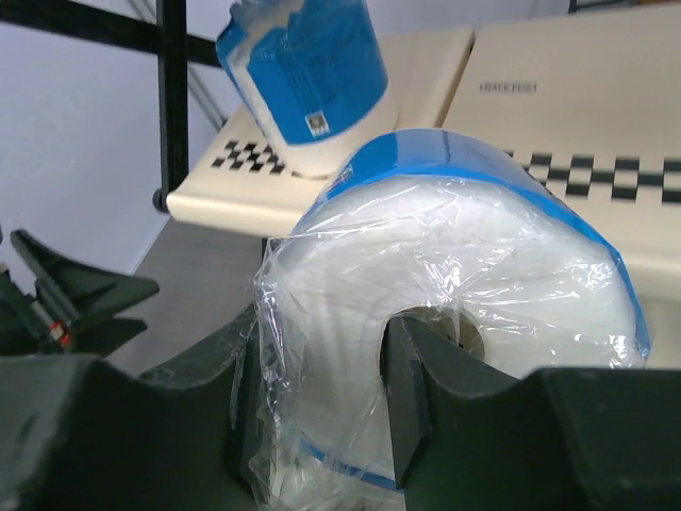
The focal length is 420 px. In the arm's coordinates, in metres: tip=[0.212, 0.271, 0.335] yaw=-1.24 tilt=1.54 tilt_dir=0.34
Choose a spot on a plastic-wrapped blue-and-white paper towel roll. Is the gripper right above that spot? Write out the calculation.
Plastic-wrapped blue-and-white paper towel roll: pixel (301, 61)
Going straight down, the gripper lands at: (334, 305)
Error right in the picture ≈ -0.021 m
Error up in the picture ≈ 0.178 m
Picture right, in the arm's axes = (cos(yaw), sin(yaw)) = (cos(-1.24), sin(-1.24)) = (0.325, -0.946)
Picture up, in the arm's axes = (-sin(yaw), cos(yaw)) = (0.946, 0.325)
Move = error right * picture right + error up * picture up = -0.021 * (0.325, -0.946) + 0.178 * (0.946, 0.325) = (0.162, 0.078) m
New position = tip + move = (0.212, 0.271) + (0.162, 0.078) = (0.374, 0.349) m
Distance to move = sqrt(0.162^2 + 0.078^2) = 0.180 m
Lined up (within 0.02 m)? 0.180 >= 0.02, so no
